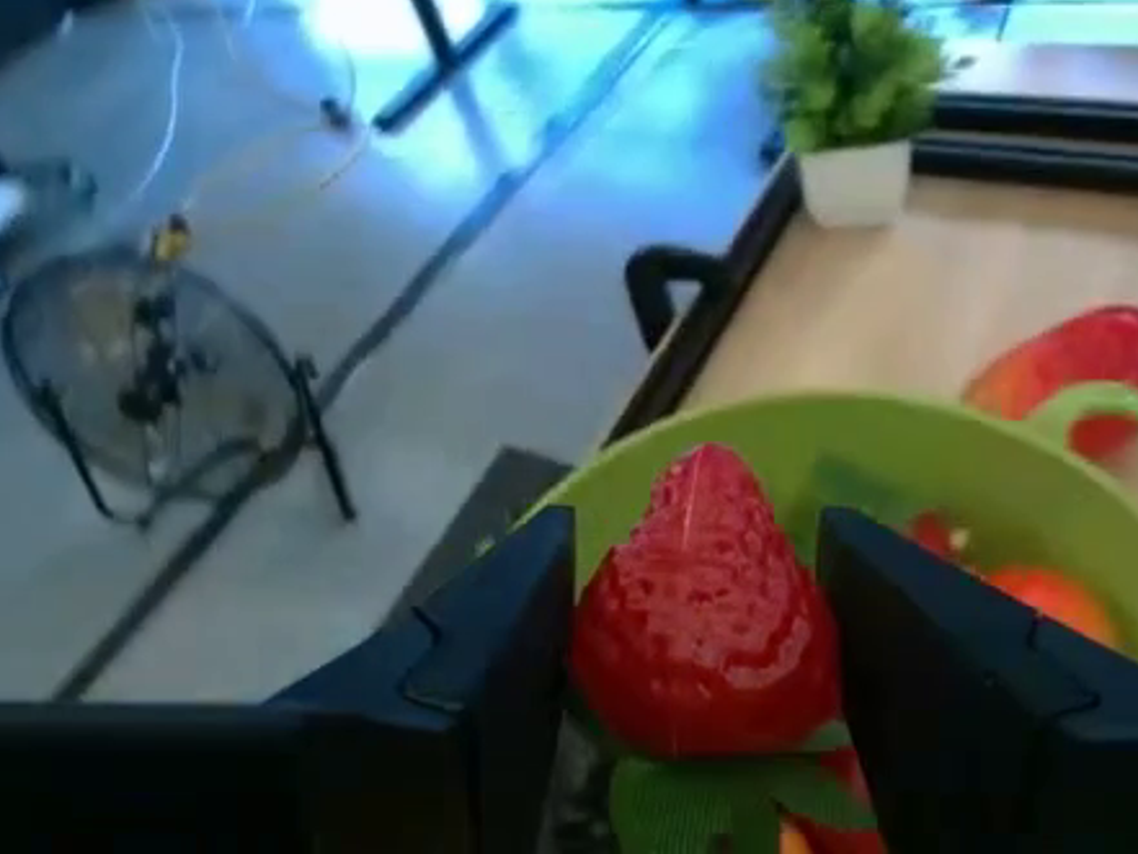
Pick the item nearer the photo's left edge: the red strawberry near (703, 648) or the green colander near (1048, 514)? the red strawberry
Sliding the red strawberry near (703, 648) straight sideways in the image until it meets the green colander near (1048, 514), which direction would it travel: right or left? right
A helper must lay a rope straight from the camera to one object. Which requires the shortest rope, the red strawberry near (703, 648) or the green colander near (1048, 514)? the red strawberry
